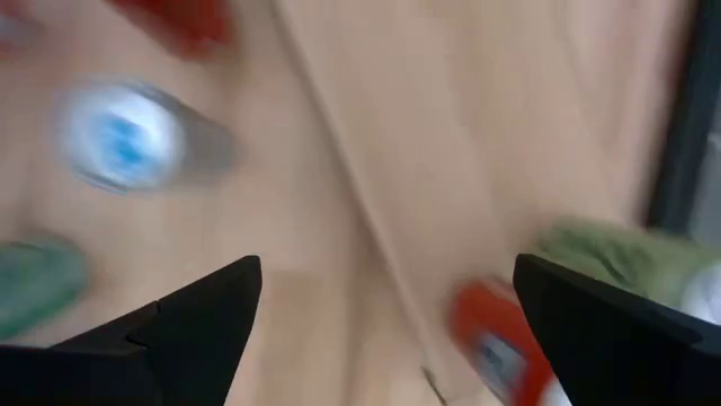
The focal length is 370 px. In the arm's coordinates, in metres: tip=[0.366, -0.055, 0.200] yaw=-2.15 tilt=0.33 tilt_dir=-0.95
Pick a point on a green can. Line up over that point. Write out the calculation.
Green can: pixel (615, 265)
Spot straight below the gripper: (341, 213)
Error right in the picture ≈ 0.167 m
Error up in the picture ≈ -0.026 m
Picture right, in the arm's axes = (cos(yaw), sin(yaw)) = (cos(-2.15), sin(-2.15)) = (-0.547, -0.837)
Picture up, in the arm's axes = (-sin(yaw), cos(yaw)) = (0.837, -0.547)
Move = error right × picture right + error up × picture up = 0.167 × (-0.547, -0.837) + (-0.026) × (0.837, -0.547) = (-0.113, -0.126) m
Goal = tip + move = (0.366, -0.055) + (-0.113, -0.126) = (0.253, -0.181) m
Distance to move = √((-0.113)² + (-0.126)²) = 0.169 m
Already lined up (within 0.02 m)? 0.169 ≥ 0.02, so no
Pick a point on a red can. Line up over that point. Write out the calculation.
Red can: pixel (495, 337)
Spot straight below the gripper: (341, 213)
Error right in the picture ≈ 0.093 m
Error up in the picture ≈ -0.074 m
Picture right, in the arm's axes = (cos(yaw), sin(yaw)) = (cos(-2.15), sin(-2.15)) = (-0.547, -0.837)
Picture up, in the arm's axes = (-sin(yaw), cos(yaw)) = (0.837, -0.547)
Move = error right × picture right + error up × picture up = 0.093 × (-0.547, -0.837) + (-0.074) × (0.837, -0.547) = (-0.113, -0.037) m
Goal = tip + move = (0.366, -0.055) + (-0.113, -0.037) = (0.253, -0.092) m
Distance to move = √((-0.113)² + (-0.037)²) = 0.119 m
Already lined up (within 0.02 m)? 0.119 ≥ 0.02, so no
